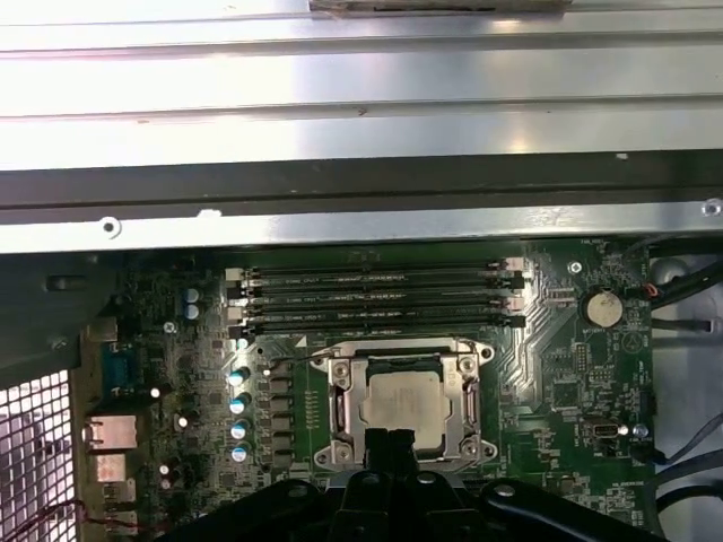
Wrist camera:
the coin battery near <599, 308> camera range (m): 0.247
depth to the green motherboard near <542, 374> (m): 0.252
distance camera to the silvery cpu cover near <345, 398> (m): 0.243
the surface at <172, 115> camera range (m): 0.274
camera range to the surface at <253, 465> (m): 0.250
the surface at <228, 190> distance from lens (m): 0.100
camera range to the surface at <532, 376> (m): 0.252
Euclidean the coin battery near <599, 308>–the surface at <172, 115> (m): 0.276
